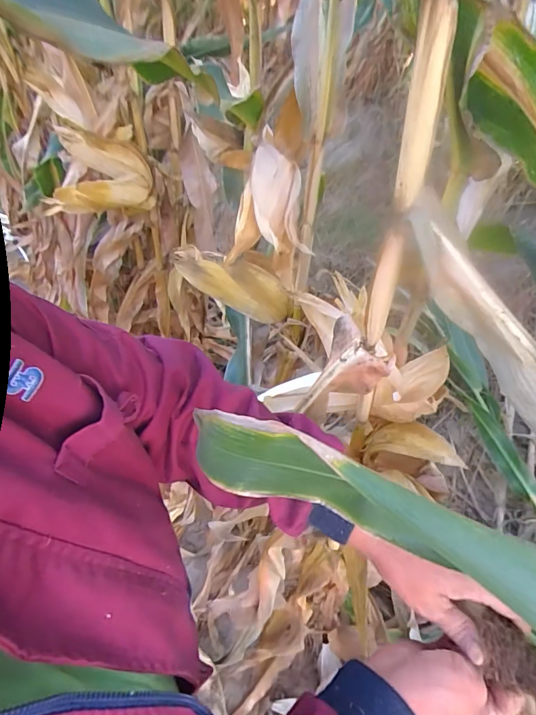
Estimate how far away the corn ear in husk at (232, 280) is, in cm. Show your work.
Endpoints: (176, 250), (289, 312)
Physical span ≈ 20.5 cm
Span in the image = √((289 − 176)² + (312 − 250)²) = 129 px
Focal length ≈ 430 px
Depth = focal length × physical span ÷ span in the image = 430 × 20.5 ÷ 129 = 68.3 cm
